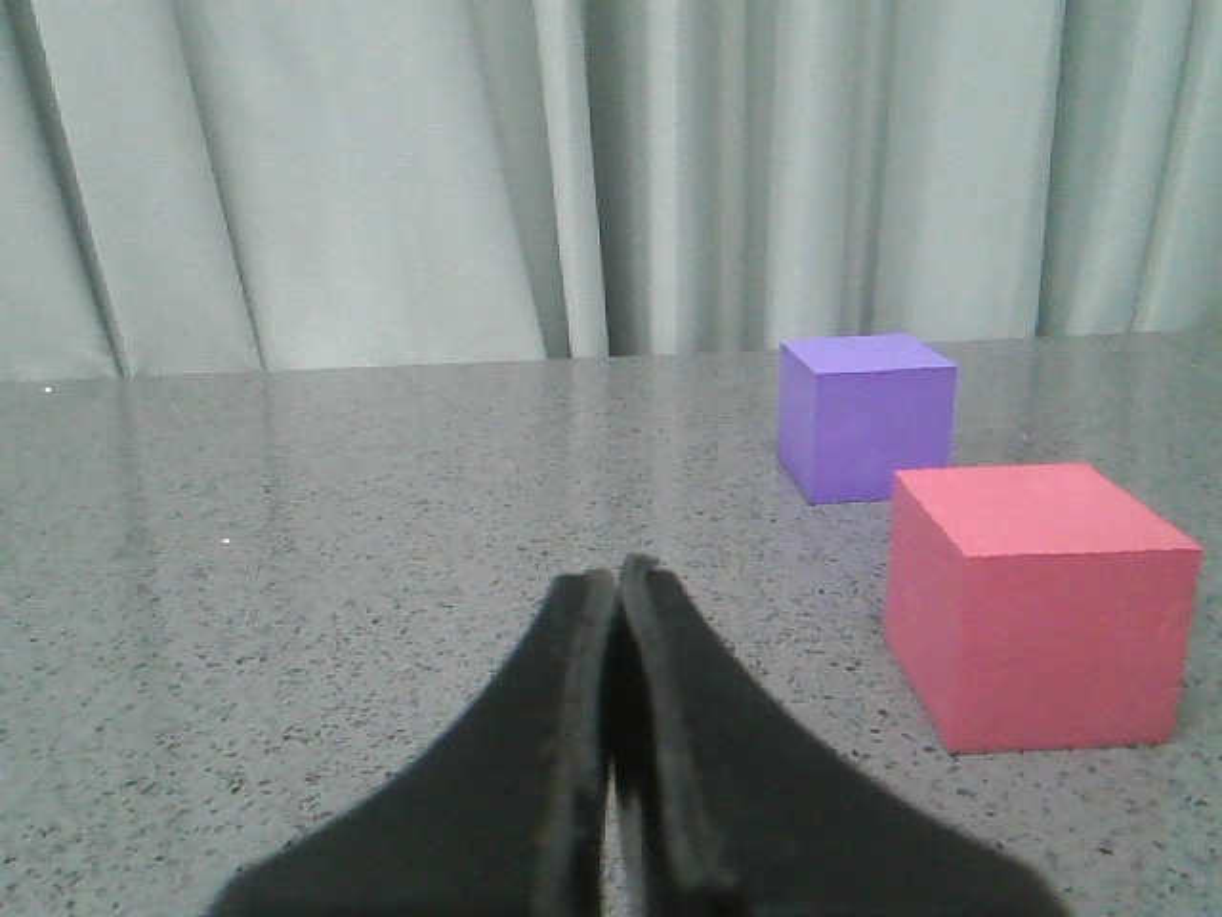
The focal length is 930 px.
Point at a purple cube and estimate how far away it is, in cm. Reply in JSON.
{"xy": [867, 402], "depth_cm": 39.4}
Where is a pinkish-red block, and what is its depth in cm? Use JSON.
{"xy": [1041, 591], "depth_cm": 23.6}
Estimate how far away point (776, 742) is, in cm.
7.3
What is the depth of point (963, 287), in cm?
66.6
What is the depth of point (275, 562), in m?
0.373
